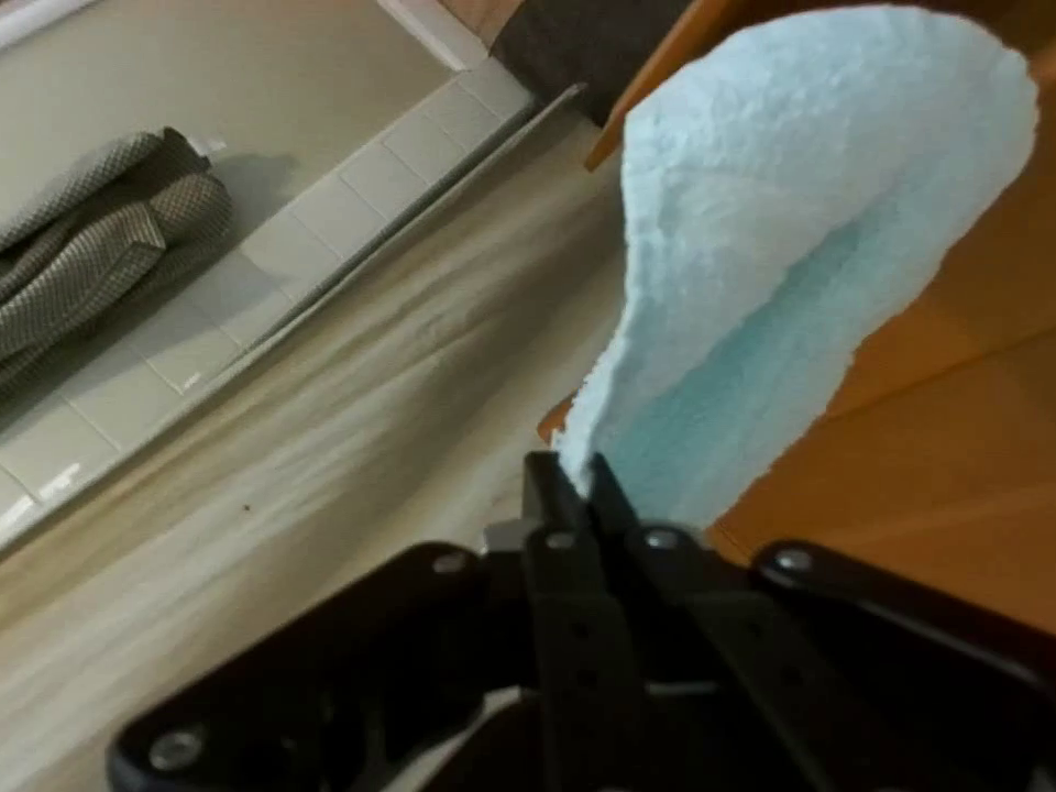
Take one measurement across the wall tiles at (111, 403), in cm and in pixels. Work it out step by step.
True span ≈ 14.1 cm
Edges: (83, 367), (142, 443)
Apparent span = √((142 - 83)² + (443 - 367)²) = 96 px
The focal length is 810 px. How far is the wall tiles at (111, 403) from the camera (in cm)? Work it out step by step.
Depth = focal length · true span / apparent span = 810 · 14.1 / 96 = 119.0 cm
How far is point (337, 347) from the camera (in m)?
1.164
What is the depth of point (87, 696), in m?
0.957
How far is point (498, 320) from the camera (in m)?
1.210
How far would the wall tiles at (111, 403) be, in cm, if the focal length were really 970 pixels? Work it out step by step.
Depth = focal length · true span / apparent span = 970 · 14.1 / 96 = 142.5 cm
